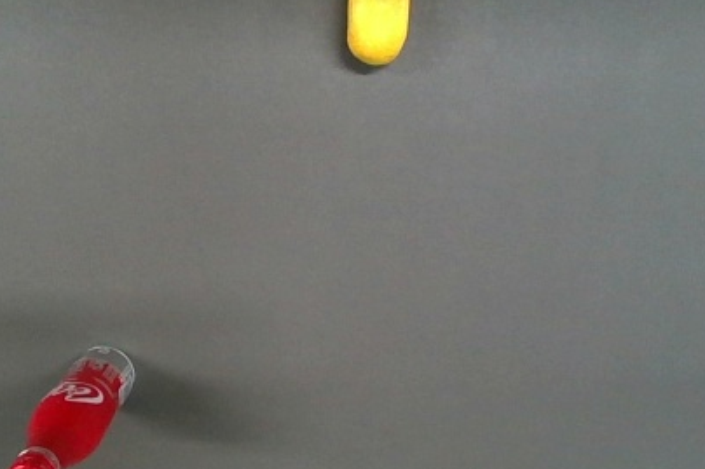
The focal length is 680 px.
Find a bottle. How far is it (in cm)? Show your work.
Location: (68, 424)
Edges: (43, 401), (101, 435)
Size in pixels = sqrt((101 - 43)**2 + (435 - 401)**2) = 67 px
Physical size ~ 4.8 cm
Depth = focal length * physical size / size in pixels = 680 * 4.8 / 67 = 48.7 cm
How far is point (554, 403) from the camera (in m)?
0.60
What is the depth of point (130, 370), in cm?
58.2
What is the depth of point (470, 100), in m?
0.55
